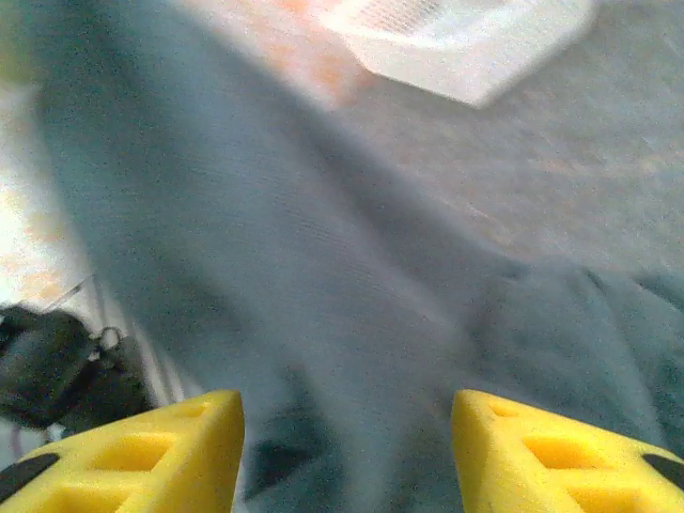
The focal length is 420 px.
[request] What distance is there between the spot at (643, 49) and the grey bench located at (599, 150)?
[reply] ~17.0 cm.
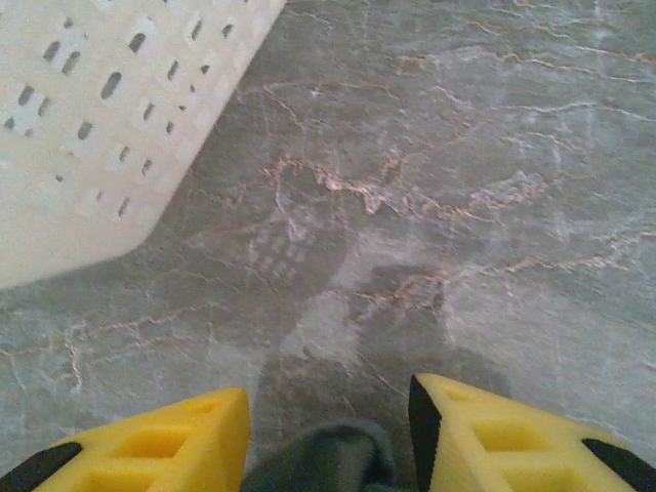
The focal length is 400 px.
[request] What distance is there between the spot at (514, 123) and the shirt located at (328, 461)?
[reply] ~10.9 cm.
